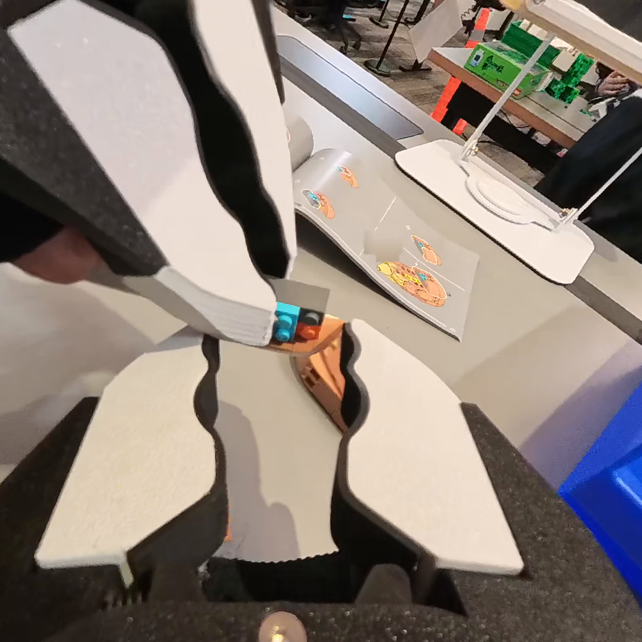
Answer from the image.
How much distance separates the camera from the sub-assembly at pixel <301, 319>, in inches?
5.1
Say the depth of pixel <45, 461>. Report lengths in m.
0.071
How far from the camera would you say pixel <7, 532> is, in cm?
5.8
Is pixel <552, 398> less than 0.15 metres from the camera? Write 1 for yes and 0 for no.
0
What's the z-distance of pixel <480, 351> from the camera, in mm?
315
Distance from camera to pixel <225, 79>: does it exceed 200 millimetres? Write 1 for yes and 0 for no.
0
